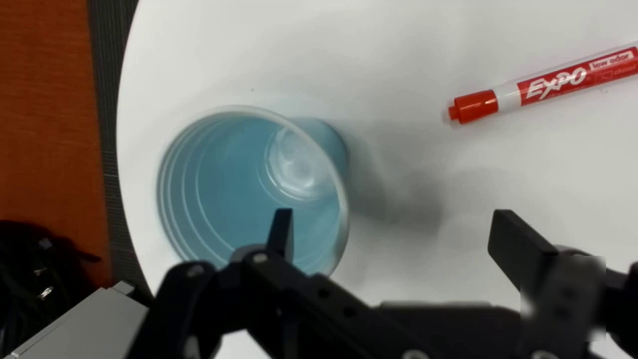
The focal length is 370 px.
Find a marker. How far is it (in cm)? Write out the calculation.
Pixel: (553, 86)
Edges: (539, 75), (546, 99)
Span in the image = √((546 - 539)² + (99 - 75)²) = 25 px
Actual span ≈ 1.5 cm
Depth = focal length · actual span / span in the image = 370 · 1.5 / 25 = 22.2 cm
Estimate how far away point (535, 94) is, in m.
0.221
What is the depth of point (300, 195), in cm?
28.1
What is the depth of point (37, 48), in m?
1.021
